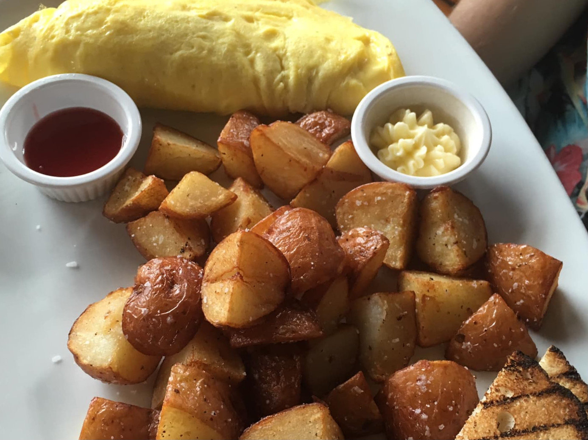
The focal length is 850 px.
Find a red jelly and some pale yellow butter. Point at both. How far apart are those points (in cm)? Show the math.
Red jelly: pixel (72, 142), depth: about 39.3 cm
Pale yellow butter: pixel (417, 144), depth: about 39.3 cm
Difference in the image plane: about 15.9 cm
Depth difference = 39.3 - 39.3 = 0.0 cm
Total distance = sqrt(difference in the image plane^2 + depth difference^2) = sqrt(15.9^2 + 0.0^2) = 15.9 cm
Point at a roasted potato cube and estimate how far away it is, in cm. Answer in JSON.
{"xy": [109, 344], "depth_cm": 34.1}
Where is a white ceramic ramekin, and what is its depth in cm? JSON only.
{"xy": [441, 111], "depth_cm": 40.9}
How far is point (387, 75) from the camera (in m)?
0.411
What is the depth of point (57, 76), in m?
0.394
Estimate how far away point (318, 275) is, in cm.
34.0
